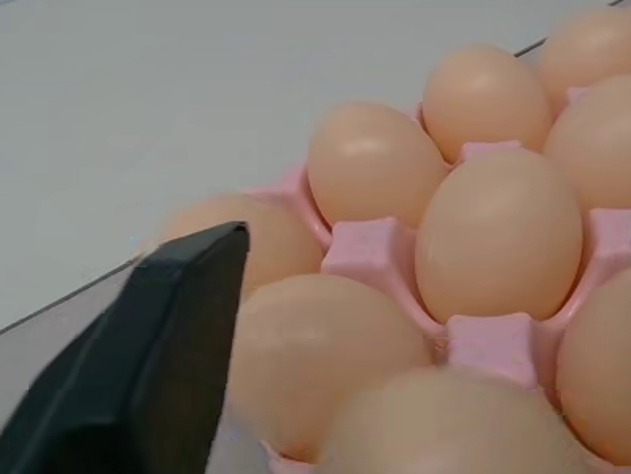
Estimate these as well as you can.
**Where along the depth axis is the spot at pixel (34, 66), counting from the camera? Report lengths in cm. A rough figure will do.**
~40 cm

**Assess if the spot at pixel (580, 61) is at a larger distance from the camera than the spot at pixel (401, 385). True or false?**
True

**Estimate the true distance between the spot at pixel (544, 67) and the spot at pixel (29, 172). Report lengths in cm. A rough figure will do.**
~22 cm

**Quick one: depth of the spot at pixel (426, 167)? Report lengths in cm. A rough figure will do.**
~17 cm

